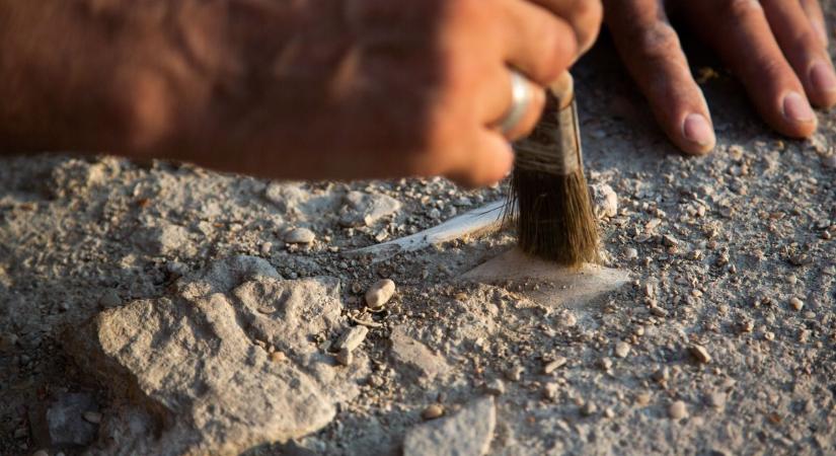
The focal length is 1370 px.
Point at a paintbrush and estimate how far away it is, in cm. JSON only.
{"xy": [554, 186], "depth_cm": 48.8}
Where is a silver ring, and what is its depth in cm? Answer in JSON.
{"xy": [516, 102], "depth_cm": 40.7}
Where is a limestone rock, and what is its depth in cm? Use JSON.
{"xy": [367, 208], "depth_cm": 55.2}
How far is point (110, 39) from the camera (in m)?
0.384
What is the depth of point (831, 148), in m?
0.586
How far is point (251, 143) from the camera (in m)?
0.383
